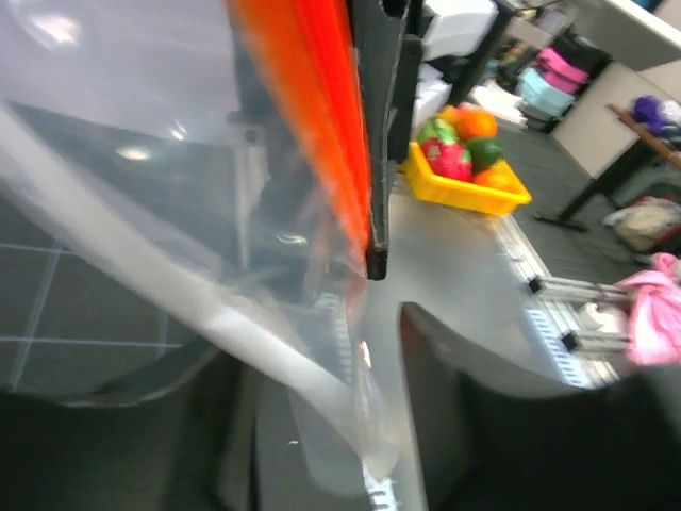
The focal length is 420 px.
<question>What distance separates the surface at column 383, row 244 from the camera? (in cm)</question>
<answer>11 centimeters</answer>
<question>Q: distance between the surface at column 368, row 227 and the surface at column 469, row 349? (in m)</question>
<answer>0.04 meters</answer>
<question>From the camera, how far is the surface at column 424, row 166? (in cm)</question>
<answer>76 centimeters</answer>
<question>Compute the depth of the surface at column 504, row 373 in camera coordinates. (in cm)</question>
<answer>8 centimeters</answer>
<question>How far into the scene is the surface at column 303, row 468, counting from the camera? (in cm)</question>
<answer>37 centimeters</answer>
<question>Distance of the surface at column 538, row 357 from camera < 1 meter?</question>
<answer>Yes</answer>
